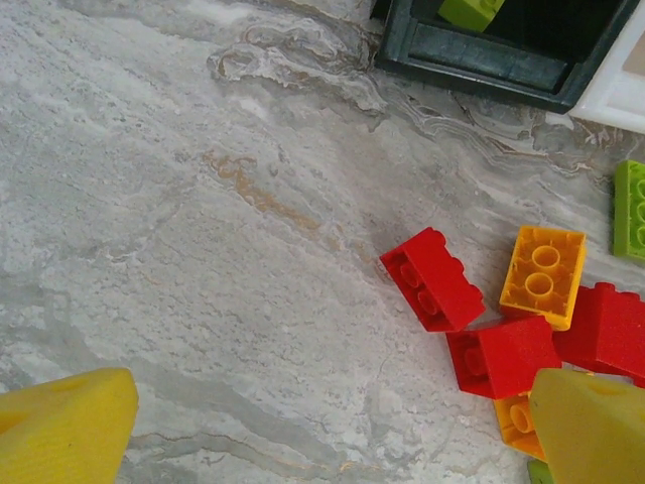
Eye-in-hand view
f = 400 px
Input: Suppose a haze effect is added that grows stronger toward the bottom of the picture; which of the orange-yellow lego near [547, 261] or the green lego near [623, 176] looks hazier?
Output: the orange-yellow lego
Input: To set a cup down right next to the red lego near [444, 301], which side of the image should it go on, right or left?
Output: right
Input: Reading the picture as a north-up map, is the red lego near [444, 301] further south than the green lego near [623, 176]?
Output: yes
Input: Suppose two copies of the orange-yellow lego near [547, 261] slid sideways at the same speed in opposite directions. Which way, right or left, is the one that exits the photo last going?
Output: left
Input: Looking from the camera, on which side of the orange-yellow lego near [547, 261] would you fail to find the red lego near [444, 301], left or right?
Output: right
